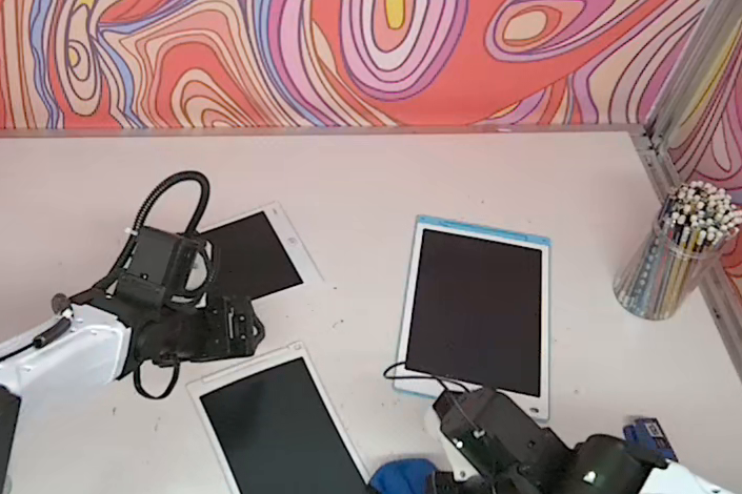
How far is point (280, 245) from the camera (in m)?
1.089
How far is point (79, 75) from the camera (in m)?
1.187
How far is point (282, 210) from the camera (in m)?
1.129
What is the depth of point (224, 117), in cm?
125.7
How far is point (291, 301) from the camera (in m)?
1.035
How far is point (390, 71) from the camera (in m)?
1.190
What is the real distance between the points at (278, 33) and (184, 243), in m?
0.491
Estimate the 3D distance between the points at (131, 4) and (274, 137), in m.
0.318
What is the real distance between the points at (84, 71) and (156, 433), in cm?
56.4
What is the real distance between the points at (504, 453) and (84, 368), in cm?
35.1
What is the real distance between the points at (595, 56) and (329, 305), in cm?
57.0
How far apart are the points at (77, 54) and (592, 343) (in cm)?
82.6
